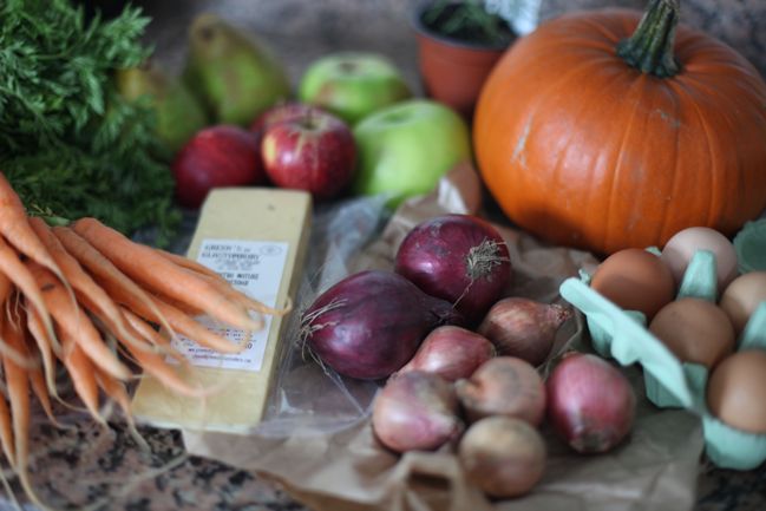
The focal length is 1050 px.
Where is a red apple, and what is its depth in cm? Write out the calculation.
Pixel: (216, 163)
Endpoints: (176, 183), (256, 143)
Size in pixels = √((256 − 176)² + (183 − 143)²) = 89 px
Physical size ≈ 6.2 cm
Distance = focal length × physical size ÷ size in pixels = 1050 × 6.2 ÷ 89 = 73.1 cm
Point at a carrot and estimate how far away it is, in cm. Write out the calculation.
Pixel: (164, 275)
Endpoints: (74, 223), (259, 329)
Size in pixels = √((259 − 74)² + (329 − 223)²) = 213 px
Physical size ≈ 12.1 cm
Distance = focal length × physical size ÷ size in pixels = 1050 × 12.1 ÷ 213 = 59.6 cm
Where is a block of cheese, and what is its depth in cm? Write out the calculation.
Pixel: (255, 270)
Endpoints: (201, 428), (274, 190)
Size in pixels = √((274 − 201)² + (428 − 190)²) = 249 px
Physical size ≈ 15.0 cm
Distance = focal length × physical size ÷ size in pixels = 1050 × 15.0 ÷ 249 = 63.3 cm
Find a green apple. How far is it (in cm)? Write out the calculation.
Pixel: (408, 149)
Endpoints: (353, 184), (464, 120)
Size in pixels = √((464 − 353)² + (184 − 120)²) = 128 px
Physical size ≈ 9.0 cm
Distance = focal length × physical size ÷ size in pixels = 1050 × 9.0 ÷ 128 = 73.8 cm
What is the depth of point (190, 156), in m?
0.728
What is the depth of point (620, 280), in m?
0.574
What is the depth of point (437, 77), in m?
0.807
